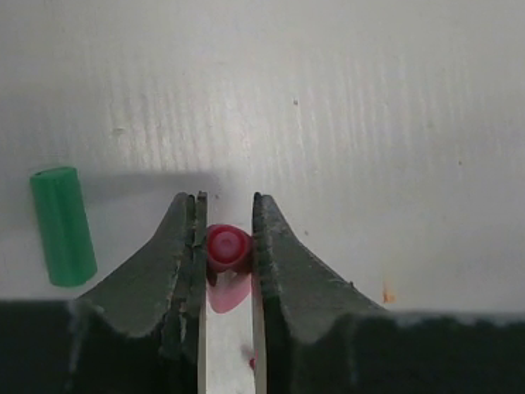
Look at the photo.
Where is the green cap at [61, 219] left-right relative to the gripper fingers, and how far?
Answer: left: 4.5 cm
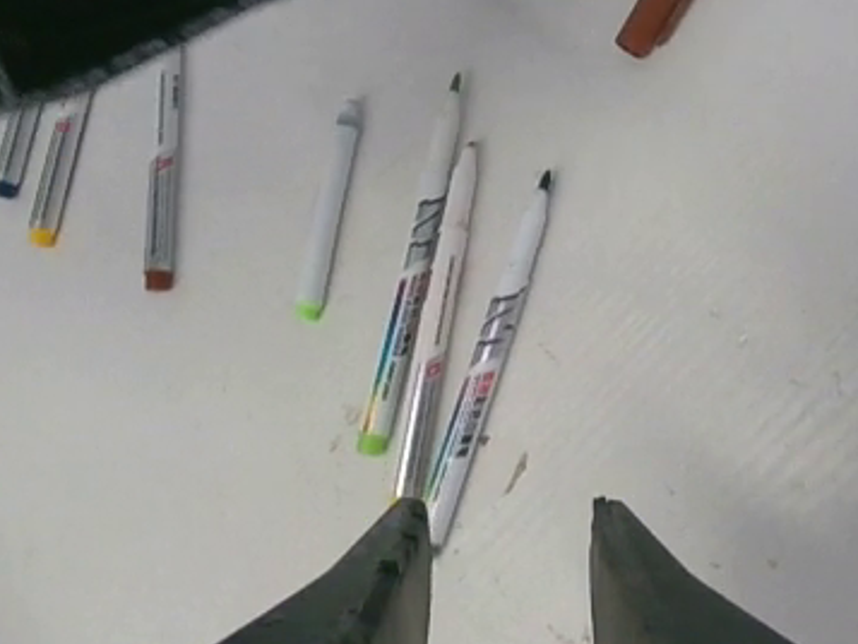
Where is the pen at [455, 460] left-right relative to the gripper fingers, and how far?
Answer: left: 2.0 cm
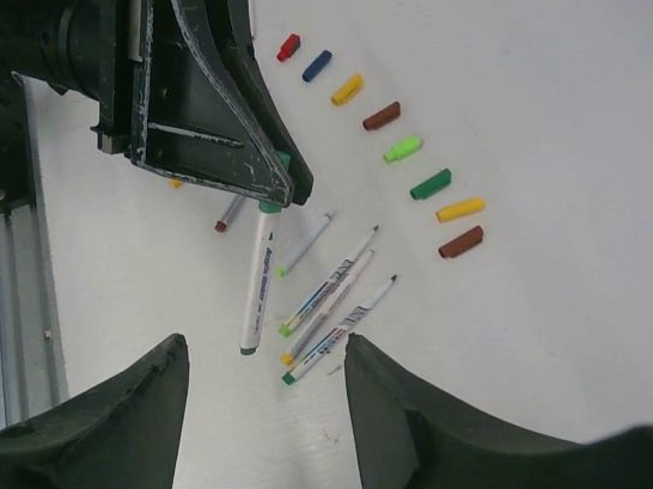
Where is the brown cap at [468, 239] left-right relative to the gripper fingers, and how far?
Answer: right: 17.4 cm
